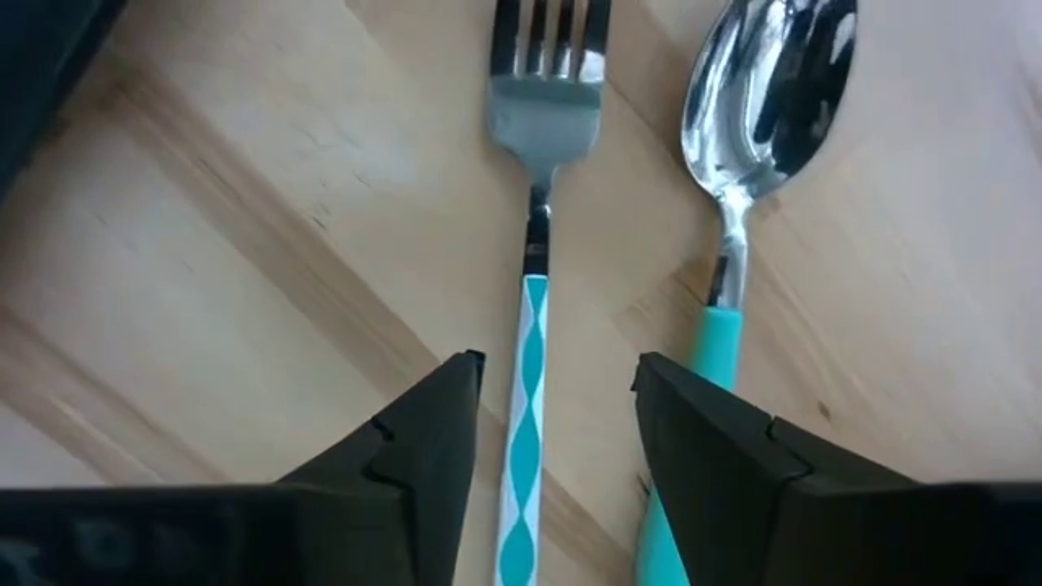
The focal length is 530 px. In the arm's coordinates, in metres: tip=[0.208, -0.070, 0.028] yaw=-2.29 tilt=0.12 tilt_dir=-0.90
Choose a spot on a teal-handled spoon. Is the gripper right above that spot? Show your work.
Teal-handled spoon: at (741, 196)
Going straight down, the gripper lands at: (554, 323)
Error right in the picture ≈ 0.048 m
Error up in the picture ≈ 0.037 m
Picture right, in the arm's axes = (cos(yaw), sin(yaw)) = (cos(-2.29), sin(-2.29)) = (-0.659, -0.752)
Picture up, in the arm's axes = (-sin(yaw), cos(yaw)) = (0.752, -0.659)
Move = error right * picture right + error up * picture up = 0.048 * (-0.659, -0.752) + 0.037 * (0.752, -0.659) = (-0.004, -0.060) m
Goal = tip + move = (0.208, -0.070) + (-0.004, -0.060) = (0.204, -0.130) m
Length of the move = sqrt((-0.004)^2 + (-0.060)^2) = 0.060 m
Lined up (within 0.02 m)? 0.060 >= 0.02, so no
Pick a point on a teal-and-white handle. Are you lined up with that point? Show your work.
Teal-and-white handle: at (536, 293)
Going straight down, the gripper lands at: (554, 323)
Error right in the picture ≈ -0.006 m
Error up in the picture ≈ 0.011 m
Picture right, in the arm's axes = (cos(yaw), sin(yaw)) = (cos(-2.29), sin(-2.29)) = (-0.659, -0.752)
Picture up, in the arm's axes = (-sin(yaw), cos(yaw)) = (0.752, -0.659)
Move = error right * picture right + error up * picture up = -0.006 * (-0.659, -0.752) + 0.011 * (0.752, -0.659) = (0.012, -0.003) m
Goal = tip + move = (0.208, -0.070) + (0.012, -0.003) = (0.220, -0.073) m
Length of the move = sqrt(0.012^2 + (-0.003)^2) = 0.012 m
Lined up (within 0.02 m)? 0.012 < 0.02, so yes
